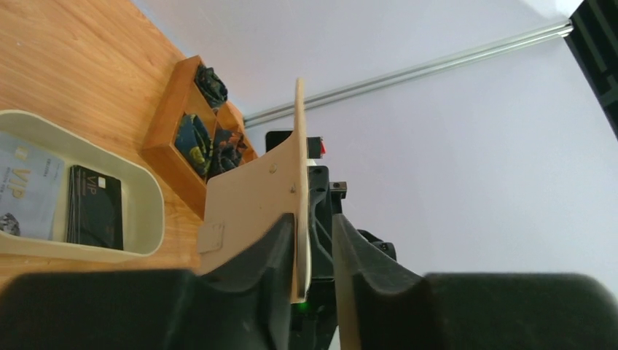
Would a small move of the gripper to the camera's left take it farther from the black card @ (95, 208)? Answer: no
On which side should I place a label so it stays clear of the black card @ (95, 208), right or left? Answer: right
